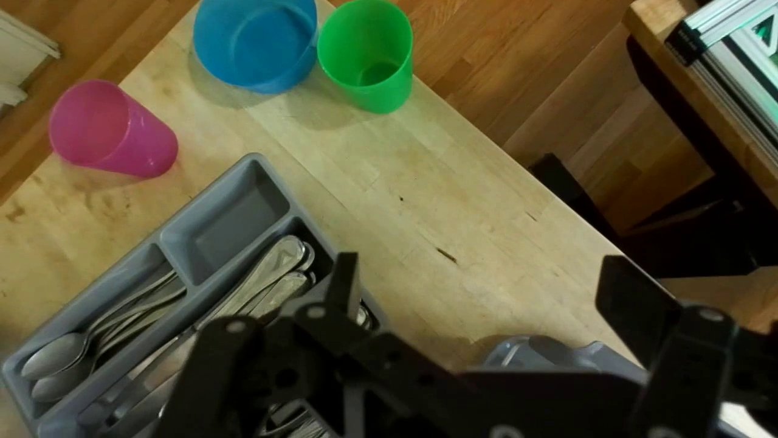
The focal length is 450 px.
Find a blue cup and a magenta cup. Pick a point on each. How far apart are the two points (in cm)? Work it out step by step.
Blue cup: pixel (255, 34), depth: about 45.9 cm
Magenta cup: pixel (109, 135), depth: about 37.4 cm
Gap across the image: about 15.4 cm
Depth gap = 45.9 - 37.4 = 8.5 cm
Straight-line distance = sqrt(gap across the image^2 + depth gap^2) = sqrt(15.4^2 + 8.5^2) = 17.6 cm
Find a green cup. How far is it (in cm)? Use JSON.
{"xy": [366, 38], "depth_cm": 39.2}
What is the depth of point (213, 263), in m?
0.427
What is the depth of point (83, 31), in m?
1.565
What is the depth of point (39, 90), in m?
1.558
